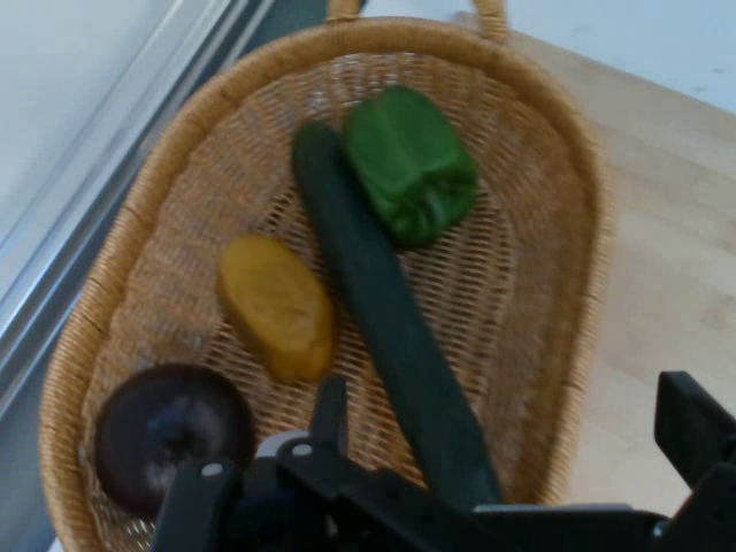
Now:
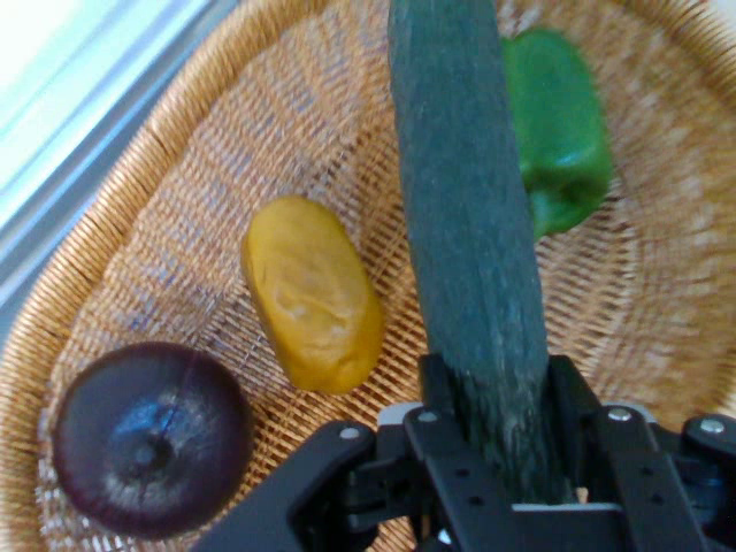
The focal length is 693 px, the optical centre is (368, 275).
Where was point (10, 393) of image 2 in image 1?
[53, 424]
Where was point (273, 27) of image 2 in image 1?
[206, 122]
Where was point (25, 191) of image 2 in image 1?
[20, 299]
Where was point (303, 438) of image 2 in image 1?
[293, 426]
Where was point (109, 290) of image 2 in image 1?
[116, 338]
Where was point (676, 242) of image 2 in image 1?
[537, 212]
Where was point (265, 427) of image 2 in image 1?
[262, 423]
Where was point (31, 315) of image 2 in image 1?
[60, 362]
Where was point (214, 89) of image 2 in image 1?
[171, 173]
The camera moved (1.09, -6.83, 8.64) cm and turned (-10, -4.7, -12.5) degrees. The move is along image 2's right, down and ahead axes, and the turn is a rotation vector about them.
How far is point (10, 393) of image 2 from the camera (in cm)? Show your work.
Match in image 1: (53, 424)
Lens distortion: small
Corrected for the turn = (53, 424) rotated by (10, 4.7, 12.5) degrees = (112, 237)
Shift in y = 237 - 393 = -156 px
Pixels from centre = 237 - 275 = -38 px
Depth = (focal length * move down - pixels from centre * move ahead) / shift = (693 * (-6.83) - (-38) * 8.64) / (-156) = (-4733.19 - (-328.32)) / (-156) = -4404.87 / (-156) = 28.2 cm
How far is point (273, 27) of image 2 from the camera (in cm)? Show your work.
Match in image 1: (206, 122)
Lens distortion: small
Corrected for the turn = (206, 122) rotated by (10, 4.7, 12.5) degrees = (309, -35)
Shift in y = -35 - 27 = -62 px
Pixels from centre = -35 - 275 = -310 px
Depth = (focal length * move down - pixels from centre * move ahead) / shift = (693 * (-6.83) - (-310) * 8.64) / (-62) = (-4733.19 - (-2678.4)) / (-62) = -2054.79 / (-62) = 33.1 cm
